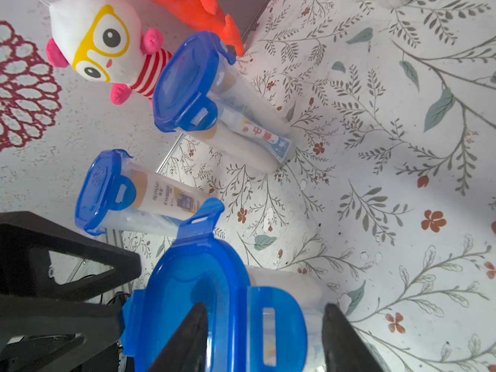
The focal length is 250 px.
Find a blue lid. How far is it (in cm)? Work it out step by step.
Location: (184, 108)
Edges: (178, 128), (208, 31)
Size in pixels = √((208 - 178)² + (128 - 31)²) = 102 px
Physical size ≈ 8.1 cm
Distance from the camera = focal length × physical size / size in pixels = 250 × 8.1 / 102 = 19.9 cm
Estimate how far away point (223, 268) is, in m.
0.124
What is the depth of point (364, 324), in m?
0.205
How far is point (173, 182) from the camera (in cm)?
32.4
